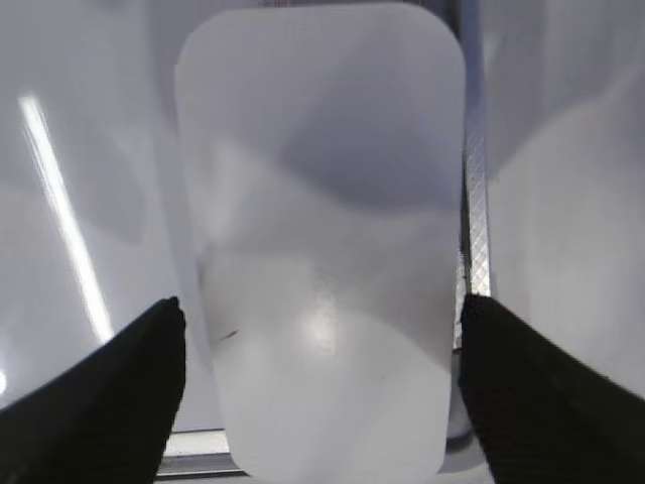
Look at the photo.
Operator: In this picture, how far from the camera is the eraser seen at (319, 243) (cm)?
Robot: 11.3 centimetres
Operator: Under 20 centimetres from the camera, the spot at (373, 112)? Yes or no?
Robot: Yes
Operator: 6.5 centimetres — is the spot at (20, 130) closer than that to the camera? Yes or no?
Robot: No
